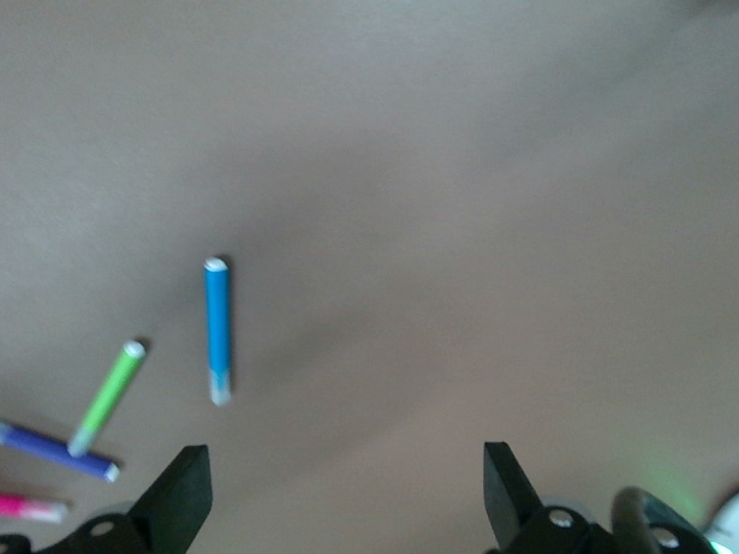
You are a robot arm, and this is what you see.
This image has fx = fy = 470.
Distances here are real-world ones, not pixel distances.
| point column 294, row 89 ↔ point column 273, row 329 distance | 190 mm |
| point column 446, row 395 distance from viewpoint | 430 mm |
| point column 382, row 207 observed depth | 356 mm |
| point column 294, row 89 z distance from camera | 320 mm |
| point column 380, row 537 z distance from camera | 501 mm |
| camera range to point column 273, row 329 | 393 mm |
